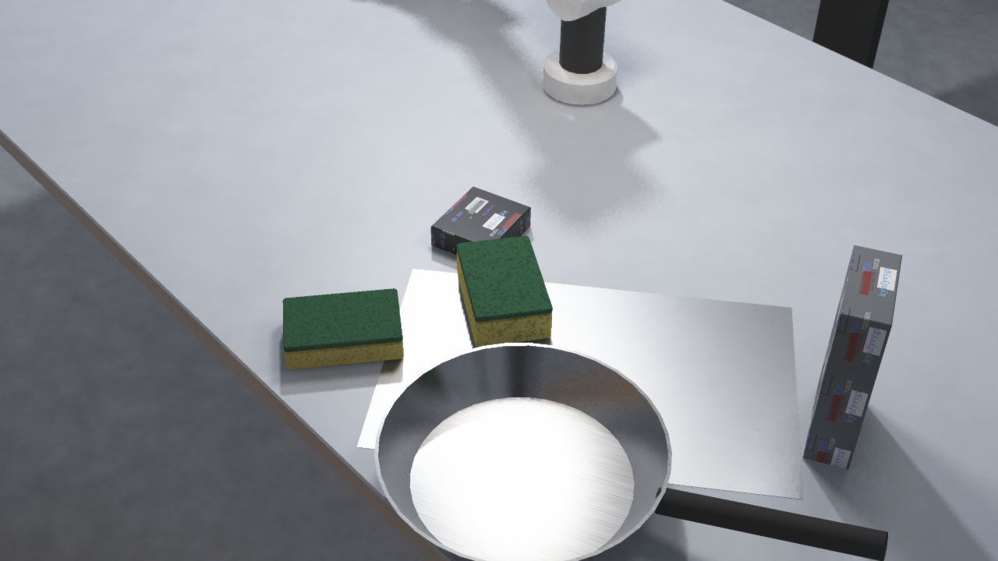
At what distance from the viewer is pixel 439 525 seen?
0.955 meters

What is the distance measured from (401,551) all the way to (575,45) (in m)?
1.022

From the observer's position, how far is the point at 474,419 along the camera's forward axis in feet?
3.422

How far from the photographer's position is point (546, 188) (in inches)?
51.63

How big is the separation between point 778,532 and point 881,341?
0.166 metres

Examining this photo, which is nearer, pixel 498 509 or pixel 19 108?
pixel 498 509

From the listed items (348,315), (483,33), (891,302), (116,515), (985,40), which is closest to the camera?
(891,302)

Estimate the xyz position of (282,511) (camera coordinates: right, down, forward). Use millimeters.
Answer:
(-384, 411, 2124)

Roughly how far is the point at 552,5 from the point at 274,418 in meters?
1.185

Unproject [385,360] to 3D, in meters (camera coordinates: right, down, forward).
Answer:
(-0.105, 0.074, 1.101)

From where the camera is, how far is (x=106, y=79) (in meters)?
1.479

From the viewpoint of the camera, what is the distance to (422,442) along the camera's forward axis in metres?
1.022

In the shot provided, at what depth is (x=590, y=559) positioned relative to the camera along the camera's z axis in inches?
36.12

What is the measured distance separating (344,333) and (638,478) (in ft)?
0.983

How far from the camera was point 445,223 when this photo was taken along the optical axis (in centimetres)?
122.0

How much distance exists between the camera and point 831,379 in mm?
954

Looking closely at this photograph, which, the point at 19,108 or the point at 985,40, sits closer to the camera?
the point at 19,108
